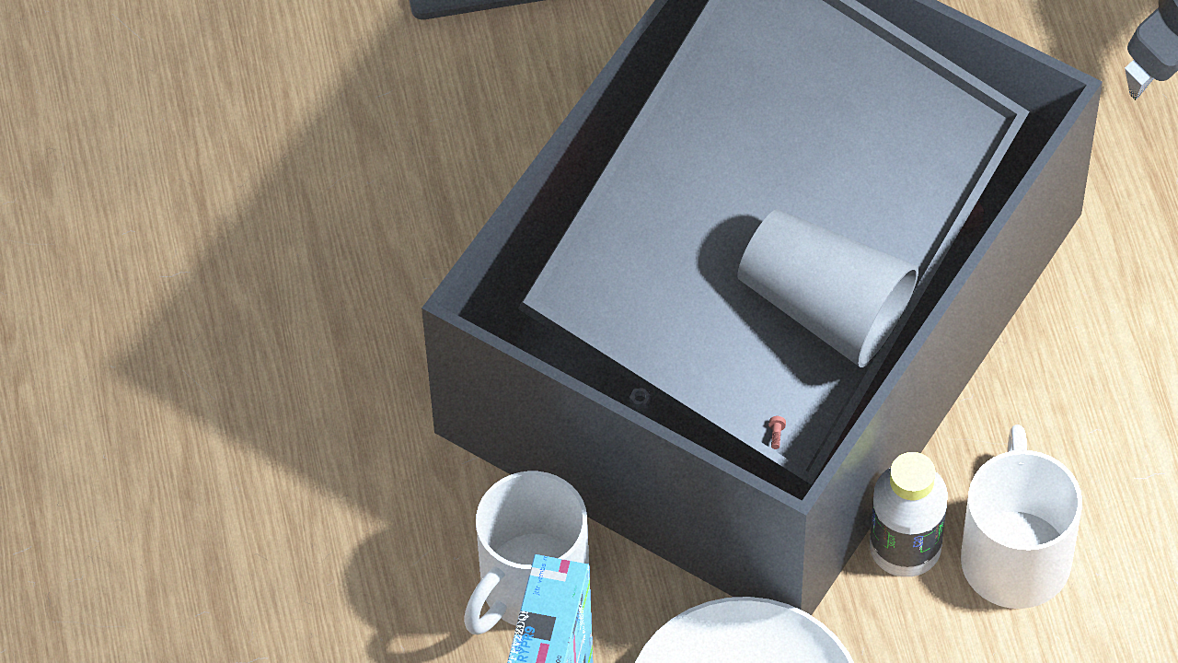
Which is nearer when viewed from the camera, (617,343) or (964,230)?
(617,343)

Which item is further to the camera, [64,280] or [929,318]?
[64,280]

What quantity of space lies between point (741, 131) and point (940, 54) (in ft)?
0.497

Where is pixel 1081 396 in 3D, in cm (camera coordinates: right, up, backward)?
(34.9, -4.6, -290.4)

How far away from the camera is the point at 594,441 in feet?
9.058

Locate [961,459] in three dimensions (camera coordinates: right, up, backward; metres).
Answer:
(0.261, -0.090, -2.879)

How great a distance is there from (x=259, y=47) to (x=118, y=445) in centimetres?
35.1

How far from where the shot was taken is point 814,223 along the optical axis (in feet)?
9.288

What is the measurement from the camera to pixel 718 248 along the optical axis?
2813 millimetres

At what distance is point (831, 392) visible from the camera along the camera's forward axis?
280.7 cm

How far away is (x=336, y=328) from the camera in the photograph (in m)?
2.944

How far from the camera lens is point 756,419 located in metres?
2.792

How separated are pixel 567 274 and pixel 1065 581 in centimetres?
40.3

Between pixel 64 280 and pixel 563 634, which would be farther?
pixel 64 280

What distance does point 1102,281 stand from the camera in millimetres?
2952

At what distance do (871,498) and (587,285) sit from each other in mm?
244

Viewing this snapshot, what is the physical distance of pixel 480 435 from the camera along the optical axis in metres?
2.856
